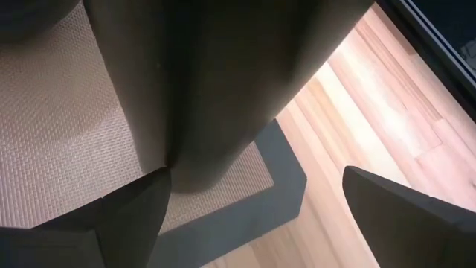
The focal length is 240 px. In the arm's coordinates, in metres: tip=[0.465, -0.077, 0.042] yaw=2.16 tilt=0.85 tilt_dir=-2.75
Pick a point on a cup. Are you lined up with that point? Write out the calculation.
Cup: pixel (216, 88)
Where the gripper would land if lowered vertically: (234, 200)
Error right in the image ≈ -0.029 m
Error up in the image ≈ 0.004 m
Image right, in the arm's axes = (cos(yaw), sin(yaw)) = (cos(2.16), sin(2.16)) = (-0.556, 0.831)
Image up, in the arm's axes = (-sin(yaw), cos(yaw)) = (-0.831, -0.556)
Move = error right × image right + error up × image up = -0.029 × (-0.556, 0.831) + 0.004 × (-0.831, -0.556) = (0.013, -0.026) m
New position = tip + move = (0.465, -0.077) + (0.013, -0.026) = (0.478, -0.103) m
Length of the move = √(0.013² + (-0.026)²) = 0.029 m
Lined up (within 0.02 m)? 0.029 ≥ 0.02, so no
